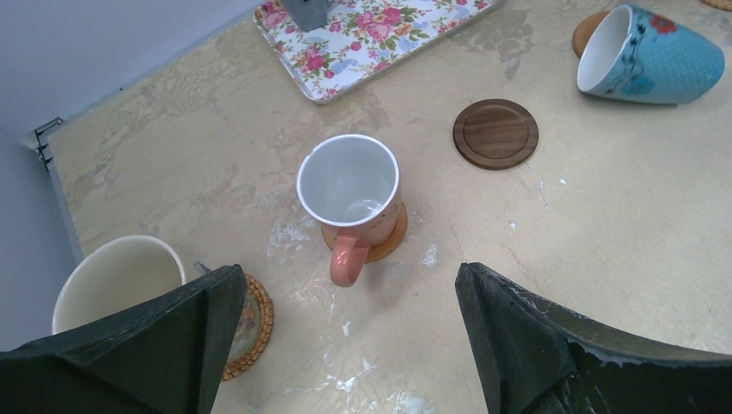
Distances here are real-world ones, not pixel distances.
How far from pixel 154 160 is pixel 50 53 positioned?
0.200 m

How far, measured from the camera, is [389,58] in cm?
47.0

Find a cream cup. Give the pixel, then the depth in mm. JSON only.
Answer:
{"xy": [116, 276], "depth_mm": 272}

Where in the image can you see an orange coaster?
(390, 242)

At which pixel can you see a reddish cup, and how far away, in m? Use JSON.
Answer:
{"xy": [350, 185], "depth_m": 0.358}

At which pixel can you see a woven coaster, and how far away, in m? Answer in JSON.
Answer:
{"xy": [257, 323], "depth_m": 0.353}

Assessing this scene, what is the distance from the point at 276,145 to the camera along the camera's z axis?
1.469 ft

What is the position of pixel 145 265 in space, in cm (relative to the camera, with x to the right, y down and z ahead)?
(-17.1, 4.1, 27.9)

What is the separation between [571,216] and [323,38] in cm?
38.2

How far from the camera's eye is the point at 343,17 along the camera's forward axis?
1.673ft

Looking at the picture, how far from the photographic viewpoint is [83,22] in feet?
1.555

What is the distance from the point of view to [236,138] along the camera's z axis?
462mm

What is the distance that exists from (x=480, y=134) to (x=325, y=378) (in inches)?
11.54

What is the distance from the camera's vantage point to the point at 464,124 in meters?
0.413

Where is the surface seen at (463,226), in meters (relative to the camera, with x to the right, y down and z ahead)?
(0.092, 0.016, 0.374)

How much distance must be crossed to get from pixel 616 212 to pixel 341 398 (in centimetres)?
31.3

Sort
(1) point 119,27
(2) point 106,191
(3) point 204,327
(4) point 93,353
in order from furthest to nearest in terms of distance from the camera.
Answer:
1. (1) point 119,27
2. (2) point 106,191
3. (3) point 204,327
4. (4) point 93,353

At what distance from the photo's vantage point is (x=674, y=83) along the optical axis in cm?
35.4

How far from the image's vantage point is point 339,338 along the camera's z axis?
0.350 metres

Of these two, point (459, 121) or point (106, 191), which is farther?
point (106, 191)

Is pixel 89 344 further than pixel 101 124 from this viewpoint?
No
